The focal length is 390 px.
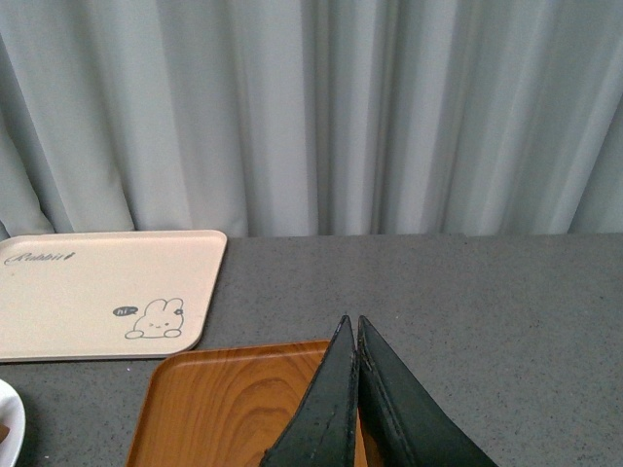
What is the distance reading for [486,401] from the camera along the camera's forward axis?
1.284 feet

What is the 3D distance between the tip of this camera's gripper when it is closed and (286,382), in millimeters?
334

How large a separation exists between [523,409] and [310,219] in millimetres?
410

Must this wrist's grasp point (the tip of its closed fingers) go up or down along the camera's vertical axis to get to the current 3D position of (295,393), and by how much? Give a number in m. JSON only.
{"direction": "down", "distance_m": 0.137}

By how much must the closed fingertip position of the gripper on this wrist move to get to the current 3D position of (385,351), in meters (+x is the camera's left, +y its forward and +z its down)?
(-0.008, -0.015, 0.002)

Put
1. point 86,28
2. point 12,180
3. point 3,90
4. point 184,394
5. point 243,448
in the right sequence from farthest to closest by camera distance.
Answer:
point 12,180 > point 3,90 > point 86,28 > point 184,394 > point 243,448

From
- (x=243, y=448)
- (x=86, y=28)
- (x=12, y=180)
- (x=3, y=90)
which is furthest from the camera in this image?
(x=12, y=180)

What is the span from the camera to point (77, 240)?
65.0cm

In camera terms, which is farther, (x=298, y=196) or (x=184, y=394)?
(x=298, y=196)

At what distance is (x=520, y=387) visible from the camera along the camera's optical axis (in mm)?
405

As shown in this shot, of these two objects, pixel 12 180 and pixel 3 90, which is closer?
pixel 3 90

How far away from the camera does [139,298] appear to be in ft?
1.74

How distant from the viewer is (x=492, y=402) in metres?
0.39

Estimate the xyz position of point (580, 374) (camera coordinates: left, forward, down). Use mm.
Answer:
(-292, 418, 148)

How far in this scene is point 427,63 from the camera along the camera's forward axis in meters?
0.55

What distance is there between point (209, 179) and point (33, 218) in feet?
0.99

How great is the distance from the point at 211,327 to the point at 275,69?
0.36m

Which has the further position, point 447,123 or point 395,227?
point 395,227

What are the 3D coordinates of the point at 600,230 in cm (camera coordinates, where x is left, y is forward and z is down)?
(-50.9, 67.9, -1.4)

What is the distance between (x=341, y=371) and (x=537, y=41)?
0.60 metres

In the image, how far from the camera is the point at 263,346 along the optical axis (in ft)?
1.43

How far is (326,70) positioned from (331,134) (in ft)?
0.32

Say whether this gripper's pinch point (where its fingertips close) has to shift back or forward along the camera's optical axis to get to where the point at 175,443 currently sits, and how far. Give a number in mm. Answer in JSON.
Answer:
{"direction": "forward", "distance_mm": 252}

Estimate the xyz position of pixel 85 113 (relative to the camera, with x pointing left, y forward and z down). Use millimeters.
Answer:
(319, 541, -176)

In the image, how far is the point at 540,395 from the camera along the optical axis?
396 mm

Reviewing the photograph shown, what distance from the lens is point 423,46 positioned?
0.54m

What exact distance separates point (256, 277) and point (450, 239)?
335mm
